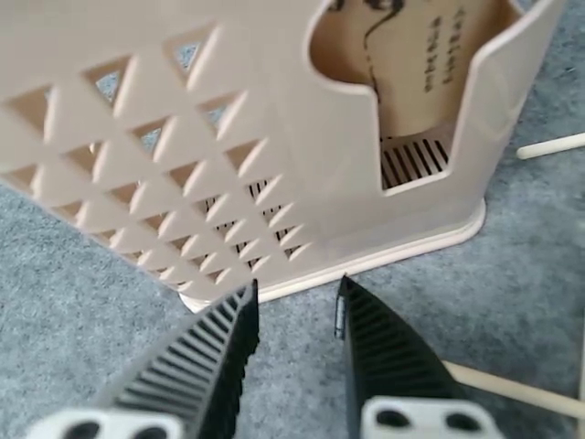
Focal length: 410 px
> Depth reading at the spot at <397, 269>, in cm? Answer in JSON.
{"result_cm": 18.2}
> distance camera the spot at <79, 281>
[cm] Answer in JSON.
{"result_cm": 21.9}
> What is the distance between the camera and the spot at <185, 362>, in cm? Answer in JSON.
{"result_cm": 9.1}
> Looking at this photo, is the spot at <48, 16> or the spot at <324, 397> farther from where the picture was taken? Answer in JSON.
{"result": "spot at <324, 397>"}
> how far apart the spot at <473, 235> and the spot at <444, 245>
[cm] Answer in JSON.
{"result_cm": 1.3}
